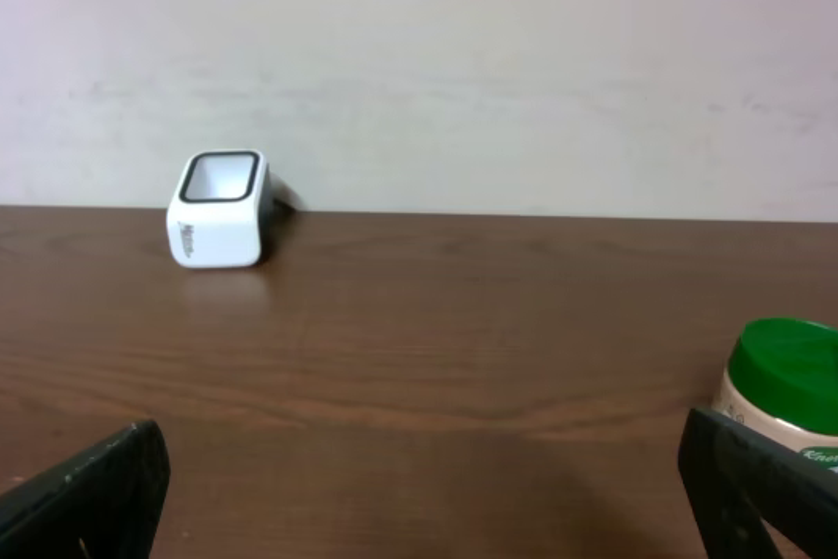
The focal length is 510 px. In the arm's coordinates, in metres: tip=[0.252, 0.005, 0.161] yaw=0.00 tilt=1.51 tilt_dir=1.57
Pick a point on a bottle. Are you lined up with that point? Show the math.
Bottle: pixel (812, 393)
Spot straight below the gripper: below the picture
Offset right in the picture ≈ 0.181 m
Offset up in the picture ≈ 0.114 m
Picture right, in the arm's axes = (cos(yaw), sin(yaw)) = (cos(0.00), sin(0.00)) = (1.000, 0.000)
Picture up, in the arm's axes = (-sin(yaw), cos(yaw)) = (0.000, 1.000)
Move = offset right · picture right + offset up · picture up = 0.181 · (1.000, 0.000) + 0.114 · (0.000, 1.000) = (0.181, 0.114) m
Goal = tip + move = (0.252, 0.005) + (0.181, 0.114) = (0.433, 0.119) m
Length of the move = √(0.181² + 0.114²) = 0.214 m
Lined up (within 0.02 m)? 0.214 ≥ 0.02, so no
